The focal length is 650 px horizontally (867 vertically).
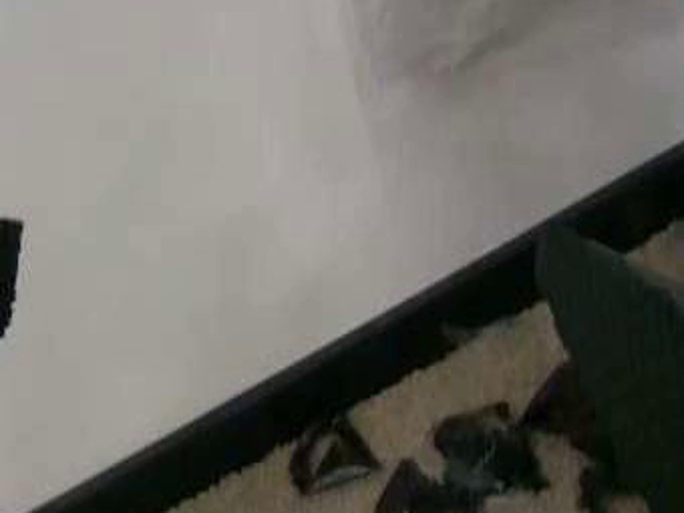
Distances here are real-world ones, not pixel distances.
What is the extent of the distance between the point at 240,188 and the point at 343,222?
3.13 inches

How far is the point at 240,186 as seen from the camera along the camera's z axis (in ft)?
1.43

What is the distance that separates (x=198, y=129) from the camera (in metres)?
0.41

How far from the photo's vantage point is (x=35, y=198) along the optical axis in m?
0.39

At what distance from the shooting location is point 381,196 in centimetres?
47.9

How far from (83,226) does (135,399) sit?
0.378 feet

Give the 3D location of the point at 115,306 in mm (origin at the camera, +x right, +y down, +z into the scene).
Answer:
(-158, 26, 437)

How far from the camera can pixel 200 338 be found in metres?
0.47

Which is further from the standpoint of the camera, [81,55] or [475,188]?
[475,188]

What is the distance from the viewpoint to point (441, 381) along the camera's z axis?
0.53 metres

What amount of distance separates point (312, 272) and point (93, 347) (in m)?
0.16

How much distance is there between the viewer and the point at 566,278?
0.12 metres

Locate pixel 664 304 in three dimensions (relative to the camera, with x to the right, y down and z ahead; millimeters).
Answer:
(44, 5, 100)

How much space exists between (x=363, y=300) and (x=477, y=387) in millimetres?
98

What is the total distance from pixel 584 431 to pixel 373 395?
149 millimetres

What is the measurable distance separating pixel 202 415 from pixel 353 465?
0.12 m

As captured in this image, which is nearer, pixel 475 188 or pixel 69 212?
pixel 69 212

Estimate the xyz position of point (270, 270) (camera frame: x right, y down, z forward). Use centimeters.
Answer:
(-5.2, 0.7, 46.9)

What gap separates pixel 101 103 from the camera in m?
0.38

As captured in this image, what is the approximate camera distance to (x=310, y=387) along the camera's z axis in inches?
20.10
